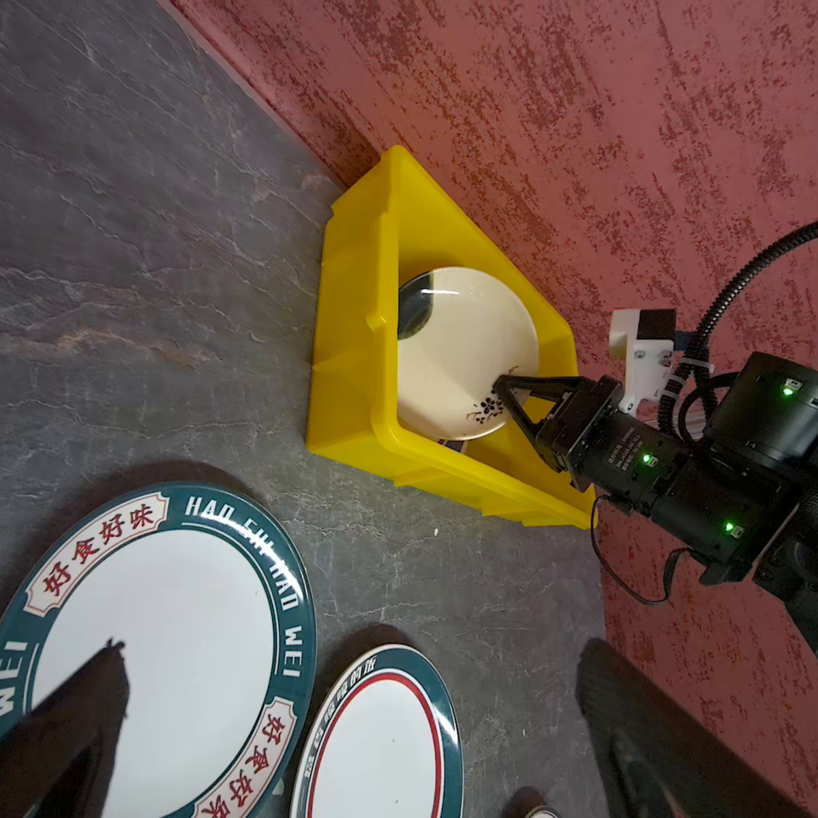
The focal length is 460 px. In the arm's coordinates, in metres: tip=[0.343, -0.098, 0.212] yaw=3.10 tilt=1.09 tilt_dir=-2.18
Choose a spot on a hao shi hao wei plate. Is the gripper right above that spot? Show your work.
Hao shi hao wei plate: pixel (174, 574)
Where the gripper would land: (64, 630)
Error right in the picture ≈ 0.052 m
Error up in the picture ≈ 0.025 m
Picture right, in the arm's axes = (cos(yaw), sin(yaw)) = (cos(3.10), sin(3.10)) = (-0.999, 0.042)
Picture up, in the arm's axes = (-sin(yaw), cos(yaw)) = (-0.042, -0.999)
Move = error right * picture right + error up * picture up = 0.052 * (-0.999, 0.042) + 0.025 * (-0.042, -0.999) = (-0.053, -0.023) m
New position = tip + move = (0.343, -0.098) + (-0.053, -0.023) = (0.290, -0.121) m
Length of the move = sqrt((-0.053)^2 + (-0.023)^2) = 0.058 m
Lined up (within 0.02 m)? 0.058 >= 0.02, so no
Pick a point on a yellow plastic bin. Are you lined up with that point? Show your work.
Yellow plastic bin: pixel (355, 427)
Where the gripper would land: (64, 630)
Error right in the picture ≈ 0.137 m
Error up in the picture ≈ 0.116 m
Picture right, in the arm's axes = (cos(yaw), sin(yaw)) = (cos(3.10), sin(3.10)) = (-0.999, 0.042)
Picture up, in the arm's axes = (-sin(yaw), cos(yaw)) = (-0.042, -0.999)
Move = error right * picture right + error up * picture up = 0.137 * (-0.999, 0.042) + 0.116 * (-0.042, -0.999) = (-0.142, -0.110) m
New position = tip + move = (0.343, -0.098) + (-0.142, -0.110) = (0.201, -0.208) m
Length of the move = sqrt((-0.142)^2 + (-0.110)^2) = 0.180 m
Lined up (within 0.02 m)? 0.180 >= 0.02, so no
